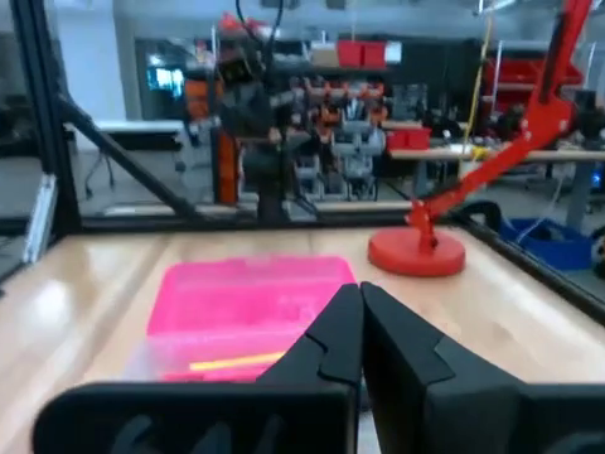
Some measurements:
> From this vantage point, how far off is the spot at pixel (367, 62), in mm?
2646
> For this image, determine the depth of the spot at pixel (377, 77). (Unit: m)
2.751
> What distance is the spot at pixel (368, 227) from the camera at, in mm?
829
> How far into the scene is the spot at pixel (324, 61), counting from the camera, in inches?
105.5
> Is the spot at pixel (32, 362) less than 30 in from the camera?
yes
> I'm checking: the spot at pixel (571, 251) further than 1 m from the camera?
yes
